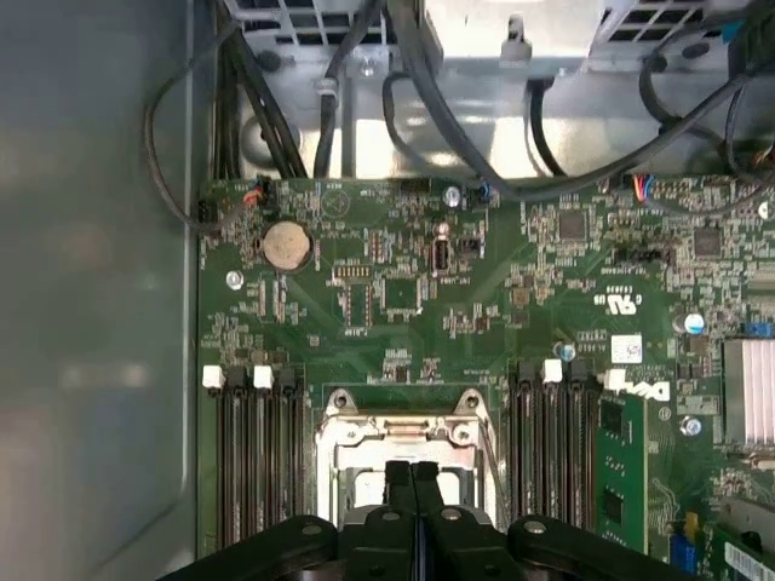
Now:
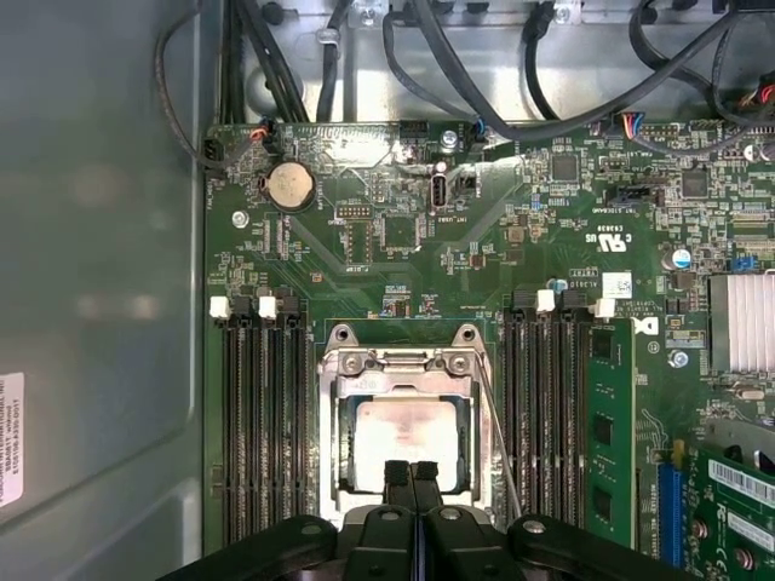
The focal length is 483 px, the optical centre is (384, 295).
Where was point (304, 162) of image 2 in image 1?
[301, 220]
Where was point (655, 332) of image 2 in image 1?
[667, 397]
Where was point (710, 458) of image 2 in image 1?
[726, 540]
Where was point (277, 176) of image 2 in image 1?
[273, 236]
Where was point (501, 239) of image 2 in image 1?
[506, 300]
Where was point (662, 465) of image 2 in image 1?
[675, 537]
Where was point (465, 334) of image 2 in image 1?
[469, 400]
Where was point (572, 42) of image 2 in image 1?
[578, 92]
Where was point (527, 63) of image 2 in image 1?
[532, 116]
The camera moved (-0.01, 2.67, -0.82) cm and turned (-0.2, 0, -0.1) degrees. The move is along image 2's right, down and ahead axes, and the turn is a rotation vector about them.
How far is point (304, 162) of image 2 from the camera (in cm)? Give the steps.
Same point in image 1: (301, 220)
Lens distortion: small
Corrected for the turn = (301, 220) rotated by (0.2, 0, 0.1) degrees = (301, 218)
Shift in y = 218 - 162 = 56 px
Pixels from centre = 218 - 295 = -77 px
Depth = (focal length * move down - pixels from centre * move ahead) / shift = (483 * 2.67 - (-77) * (-0.82)) / 56 = (1289.61 - 63.14) / 56 = 1226.47 / 56 = 21.9 cm
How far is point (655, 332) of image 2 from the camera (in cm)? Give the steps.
Same point in image 1: (667, 397)
Lens distortion: small
Corrected for the turn = (667, 397) rotated by (0.2, 0, 0.1) degrees = (667, 396)
Shift in y = 396 - 332 = 64 px
Pixels from centre = 396 - 295 = 101 px
Depth = (focal length * move down - pixels from centre * move ahead) / shift = (483 * 2.67 - 101 * (-0.82)) / 64 = (1289.61 - (-82.82)) / 64 = 1372.43 / 64 = 21.4 cm
